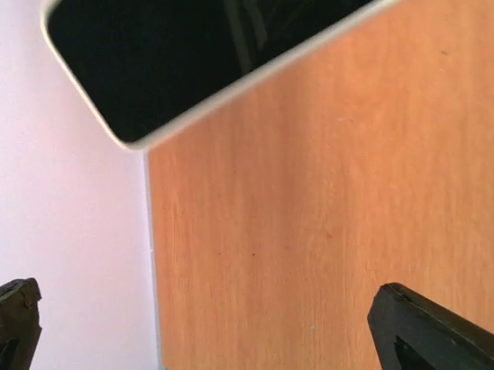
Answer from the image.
Prompt: move needed by the fingertips to reach the phone at (118, 45), gripper frame
Measure in cm.
Response: left 4 centimeters, up 6 centimeters and forward 8 centimeters

